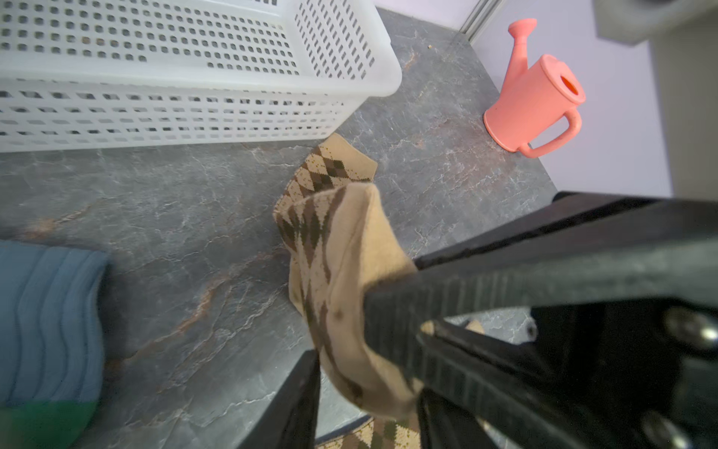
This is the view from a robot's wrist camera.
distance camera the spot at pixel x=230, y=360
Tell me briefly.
Its depth is about 7.2 in.
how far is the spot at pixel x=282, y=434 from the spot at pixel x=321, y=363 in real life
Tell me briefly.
Best guess: 1.4 in.
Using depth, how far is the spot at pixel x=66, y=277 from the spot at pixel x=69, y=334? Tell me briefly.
It's about 1.3 in.
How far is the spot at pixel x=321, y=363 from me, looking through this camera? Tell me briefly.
The camera is 3.7 in from the spot at pixel x=321, y=363.
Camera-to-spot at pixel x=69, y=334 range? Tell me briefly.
Maybe 5.6 in.
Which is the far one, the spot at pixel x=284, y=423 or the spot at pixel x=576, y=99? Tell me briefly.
Farther: the spot at pixel x=576, y=99
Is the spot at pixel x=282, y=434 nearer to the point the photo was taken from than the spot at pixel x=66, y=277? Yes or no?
Yes
